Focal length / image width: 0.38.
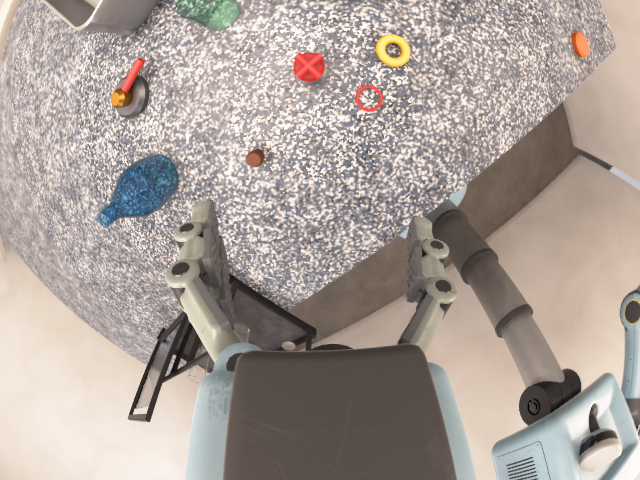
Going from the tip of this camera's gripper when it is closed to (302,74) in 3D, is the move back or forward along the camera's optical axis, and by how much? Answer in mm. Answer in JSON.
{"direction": "forward", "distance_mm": 121}

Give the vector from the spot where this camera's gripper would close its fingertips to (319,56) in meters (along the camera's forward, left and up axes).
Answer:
(0.105, -0.002, 0.232)

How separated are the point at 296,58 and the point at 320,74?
4.0 cm

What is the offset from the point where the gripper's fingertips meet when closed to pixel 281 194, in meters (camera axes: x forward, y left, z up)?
(0.311, 0.072, 0.081)

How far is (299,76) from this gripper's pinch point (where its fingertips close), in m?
0.243

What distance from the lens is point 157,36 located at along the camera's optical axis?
25.9 centimetres

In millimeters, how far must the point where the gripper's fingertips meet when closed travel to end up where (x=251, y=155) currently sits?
286

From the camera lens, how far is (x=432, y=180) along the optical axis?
0.437 m

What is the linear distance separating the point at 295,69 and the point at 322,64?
0.037m

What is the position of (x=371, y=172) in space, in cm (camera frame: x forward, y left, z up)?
(43.2, -9.6, 12.6)

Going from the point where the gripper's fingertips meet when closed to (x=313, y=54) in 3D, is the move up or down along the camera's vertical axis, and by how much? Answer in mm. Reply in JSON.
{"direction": "up", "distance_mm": 243}

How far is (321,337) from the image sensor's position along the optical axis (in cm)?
219.8

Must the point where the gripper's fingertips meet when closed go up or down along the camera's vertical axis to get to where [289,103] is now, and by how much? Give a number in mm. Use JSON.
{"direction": "up", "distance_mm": 223}

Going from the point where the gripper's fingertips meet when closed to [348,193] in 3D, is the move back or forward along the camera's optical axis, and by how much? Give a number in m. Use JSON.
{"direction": "forward", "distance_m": 0.311}

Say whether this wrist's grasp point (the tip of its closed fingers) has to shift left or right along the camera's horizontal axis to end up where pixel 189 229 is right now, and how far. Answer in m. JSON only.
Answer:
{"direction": "left", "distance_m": 0.059}

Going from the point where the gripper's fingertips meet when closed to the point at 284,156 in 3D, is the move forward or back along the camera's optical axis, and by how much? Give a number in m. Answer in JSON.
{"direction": "forward", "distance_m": 0.269}

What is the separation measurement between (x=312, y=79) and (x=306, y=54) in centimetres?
3.8

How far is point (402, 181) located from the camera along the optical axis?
1.444 feet

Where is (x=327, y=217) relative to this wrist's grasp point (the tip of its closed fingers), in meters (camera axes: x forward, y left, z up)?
(0.340, -0.018, 0.038)

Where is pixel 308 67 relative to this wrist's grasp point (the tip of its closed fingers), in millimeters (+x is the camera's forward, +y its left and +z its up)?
(114, 12, 219)
